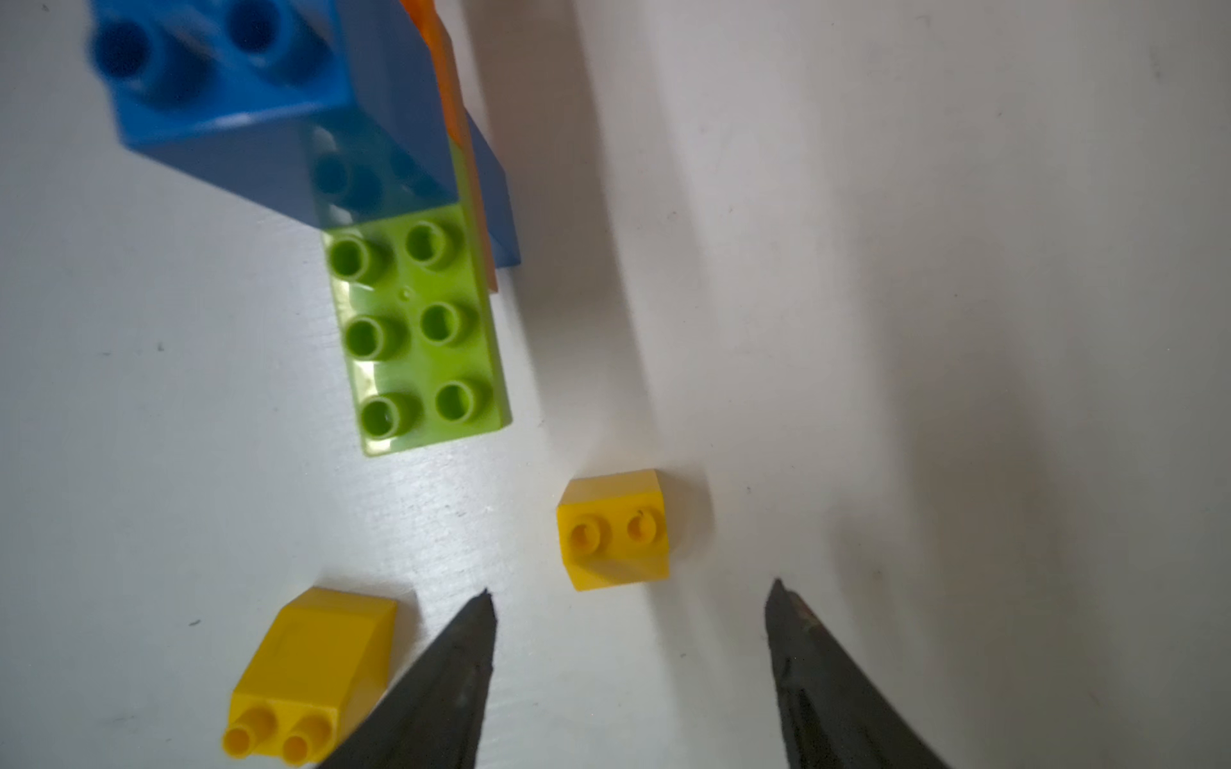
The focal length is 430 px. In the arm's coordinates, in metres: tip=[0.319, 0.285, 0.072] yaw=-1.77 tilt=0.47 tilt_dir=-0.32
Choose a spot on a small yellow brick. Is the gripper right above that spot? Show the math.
Small yellow brick: pixel (617, 530)
Spot straight below the gripper: (614, 563)
Gap right in the picture ≈ 0.000 m
Gap up in the picture ≈ 0.009 m
Picture right, in the arm's axes = (cos(yaw), sin(yaw)) = (cos(-1.77), sin(-1.77)) = (-0.198, -0.980)
Picture up, in the arm's axes = (-sin(yaw), cos(yaw)) = (0.980, -0.198)
Move = gap right · picture right + gap up · picture up = 0.000 · (-0.198, -0.980) + 0.009 · (0.980, -0.198) = (0.009, -0.002) m
Goal = tip + move = (0.319, 0.285) + (0.009, -0.002) = (0.328, 0.283) m
Length of the move = √(0.009² + (-0.002)²) = 0.009 m
Lined up (within 0.02 m)? 0.009 < 0.02, so yes
